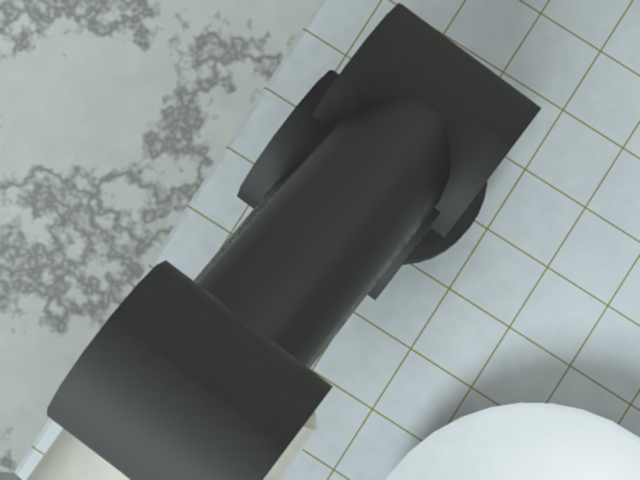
Q1. Find the distance between pixel (273,475) and the camera. (in inches)
A1. The camera is 26.0 inches from pixel (273,475).

Q2. Of pixel (412,465) and pixel (372,178), which one is farther from the camera?
A2. The farther one is pixel (412,465).

Q3. Can you measure pixel (412,77) to pixel (71,412)? (in inches)
A3. Looks like 6.7 inches.

Q4. Say how far pixel (273,475) is from pixel (372,178). (in inches)
A4. It's about 4.5 inches.

